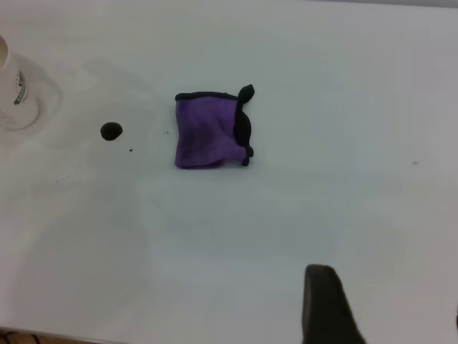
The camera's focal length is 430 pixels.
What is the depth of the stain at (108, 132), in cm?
59.4
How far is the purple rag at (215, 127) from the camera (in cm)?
57.9
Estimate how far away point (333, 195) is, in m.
0.530
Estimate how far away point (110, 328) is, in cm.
46.4
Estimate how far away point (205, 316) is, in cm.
46.4
